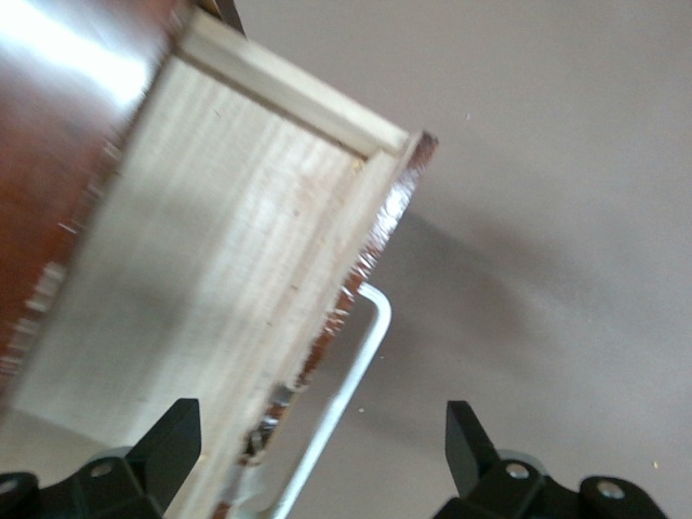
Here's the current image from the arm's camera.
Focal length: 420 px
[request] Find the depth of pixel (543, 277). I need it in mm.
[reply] 407
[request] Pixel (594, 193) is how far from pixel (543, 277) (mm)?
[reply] 95
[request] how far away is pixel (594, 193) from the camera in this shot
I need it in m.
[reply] 0.404
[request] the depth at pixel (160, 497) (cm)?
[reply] 12.2
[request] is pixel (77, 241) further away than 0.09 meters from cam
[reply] Yes.
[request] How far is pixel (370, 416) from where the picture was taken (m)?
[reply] 0.404
